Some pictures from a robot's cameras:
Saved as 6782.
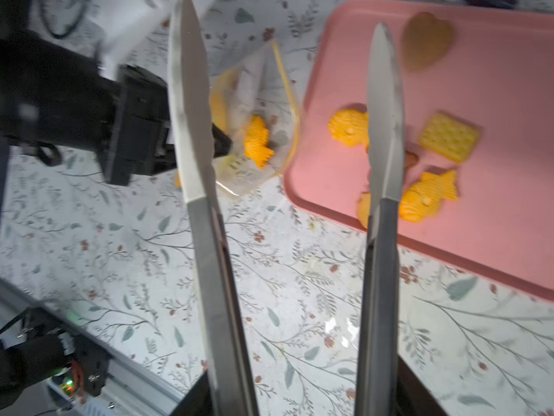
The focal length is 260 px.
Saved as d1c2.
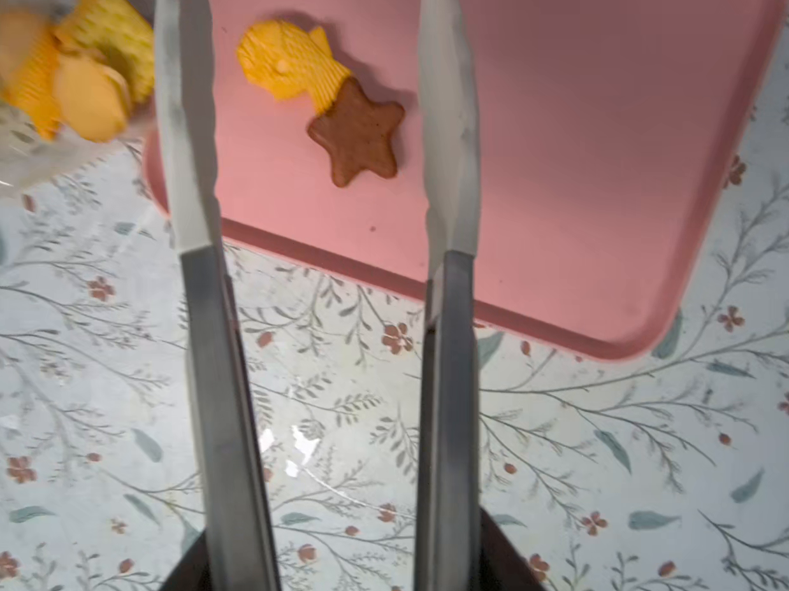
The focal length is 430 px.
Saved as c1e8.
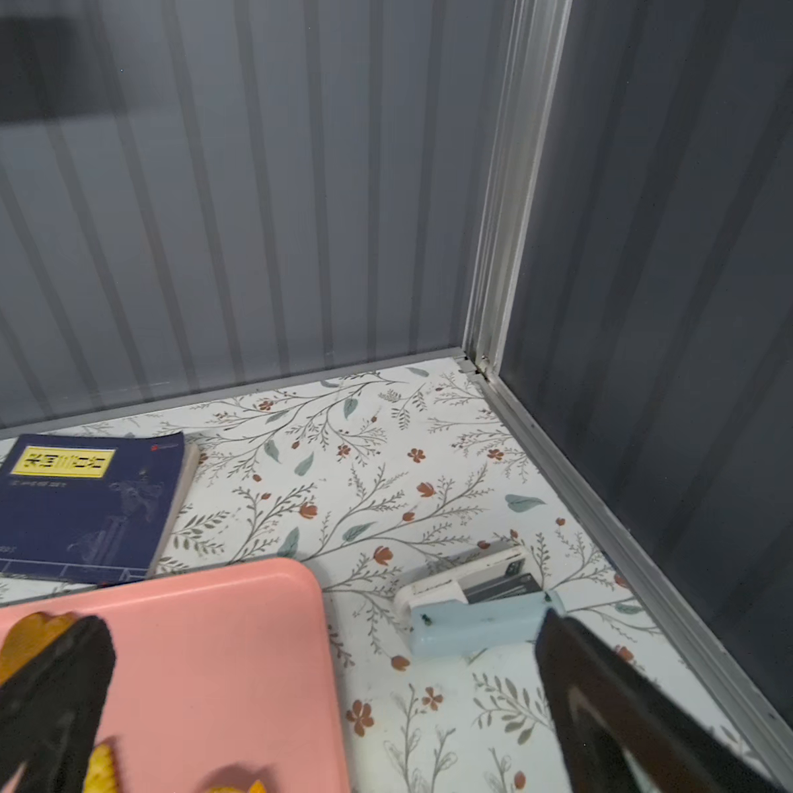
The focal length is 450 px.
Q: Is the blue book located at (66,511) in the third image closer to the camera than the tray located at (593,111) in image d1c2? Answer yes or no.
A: No
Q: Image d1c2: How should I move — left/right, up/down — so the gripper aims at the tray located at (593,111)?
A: Right 12.8 cm, up 6.4 cm
